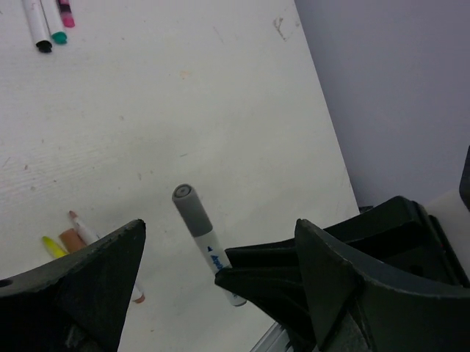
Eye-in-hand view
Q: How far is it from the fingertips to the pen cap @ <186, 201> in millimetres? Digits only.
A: 23
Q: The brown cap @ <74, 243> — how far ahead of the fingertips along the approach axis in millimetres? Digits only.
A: 44
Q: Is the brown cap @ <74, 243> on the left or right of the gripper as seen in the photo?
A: left
